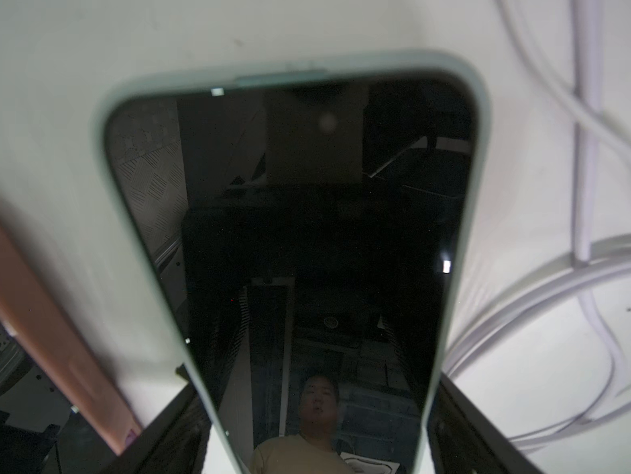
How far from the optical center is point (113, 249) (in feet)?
0.226

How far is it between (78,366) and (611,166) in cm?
15.7

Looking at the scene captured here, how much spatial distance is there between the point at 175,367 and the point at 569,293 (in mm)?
135

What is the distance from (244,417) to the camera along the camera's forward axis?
0.095 meters

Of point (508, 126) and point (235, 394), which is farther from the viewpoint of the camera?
point (235, 394)

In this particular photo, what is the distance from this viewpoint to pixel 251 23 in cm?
4.7

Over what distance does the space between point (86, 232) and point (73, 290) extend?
1.9cm

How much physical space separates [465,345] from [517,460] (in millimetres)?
46

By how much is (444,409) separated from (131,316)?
0.310ft

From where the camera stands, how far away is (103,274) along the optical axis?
72 millimetres

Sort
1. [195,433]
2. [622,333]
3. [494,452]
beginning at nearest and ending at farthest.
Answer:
[494,452] → [195,433] → [622,333]

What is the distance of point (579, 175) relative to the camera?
70mm

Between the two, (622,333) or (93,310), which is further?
(622,333)

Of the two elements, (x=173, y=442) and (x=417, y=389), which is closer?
(x=173, y=442)

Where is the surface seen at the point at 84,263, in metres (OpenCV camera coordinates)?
(-0.059, 0.006, 0.070)

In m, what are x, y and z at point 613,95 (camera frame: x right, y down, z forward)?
(0.069, -0.030, 0.060)

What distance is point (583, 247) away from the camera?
8.3 cm

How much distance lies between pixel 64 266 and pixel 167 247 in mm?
26

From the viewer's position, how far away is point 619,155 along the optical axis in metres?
0.068

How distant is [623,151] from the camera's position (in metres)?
0.067

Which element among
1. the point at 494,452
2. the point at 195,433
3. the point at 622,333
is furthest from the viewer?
the point at 622,333

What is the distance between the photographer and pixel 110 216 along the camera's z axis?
65 millimetres

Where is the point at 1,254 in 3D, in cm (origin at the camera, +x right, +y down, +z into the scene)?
(-7.0, 0.4, 6.1)
